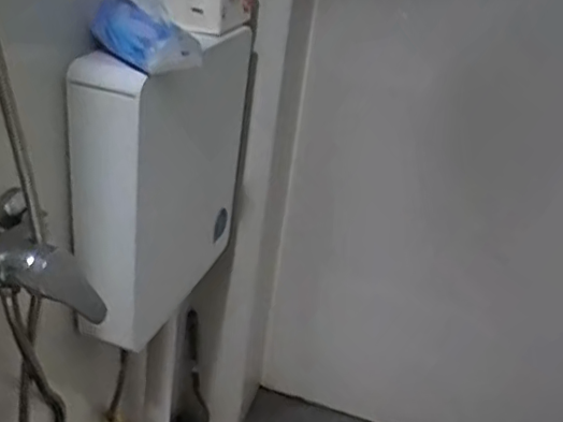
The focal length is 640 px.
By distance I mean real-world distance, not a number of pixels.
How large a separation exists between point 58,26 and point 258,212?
622mm

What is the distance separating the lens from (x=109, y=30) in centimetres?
73.2

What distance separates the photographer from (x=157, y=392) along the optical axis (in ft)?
3.820

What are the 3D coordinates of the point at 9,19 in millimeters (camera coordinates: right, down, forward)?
(-305, -214, 712)

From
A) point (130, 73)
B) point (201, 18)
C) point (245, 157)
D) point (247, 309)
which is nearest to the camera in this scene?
point (130, 73)

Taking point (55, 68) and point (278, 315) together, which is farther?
point (278, 315)

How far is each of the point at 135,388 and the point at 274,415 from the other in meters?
0.542

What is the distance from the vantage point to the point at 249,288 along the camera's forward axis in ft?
4.515

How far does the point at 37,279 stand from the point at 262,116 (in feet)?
2.088

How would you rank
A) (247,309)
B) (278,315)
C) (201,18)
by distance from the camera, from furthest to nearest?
(278,315), (247,309), (201,18)

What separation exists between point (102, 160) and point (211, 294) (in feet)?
2.079

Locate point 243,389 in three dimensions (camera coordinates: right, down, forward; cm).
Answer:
(-8.8, 41.3, 148.3)

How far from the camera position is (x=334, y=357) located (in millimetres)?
1596

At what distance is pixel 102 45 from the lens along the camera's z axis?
743 mm

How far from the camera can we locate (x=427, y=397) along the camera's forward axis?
1623 millimetres

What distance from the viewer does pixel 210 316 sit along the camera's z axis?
137.5 cm

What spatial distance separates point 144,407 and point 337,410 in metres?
0.636

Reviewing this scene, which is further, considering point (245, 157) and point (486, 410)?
point (486, 410)

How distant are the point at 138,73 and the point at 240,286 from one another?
724 millimetres

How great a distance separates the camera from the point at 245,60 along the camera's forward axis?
1023 millimetres

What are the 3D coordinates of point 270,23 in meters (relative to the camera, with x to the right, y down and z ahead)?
(-0.019, -0.315, 1.067)

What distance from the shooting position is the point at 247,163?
1.191 metres

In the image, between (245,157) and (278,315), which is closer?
(245,157)
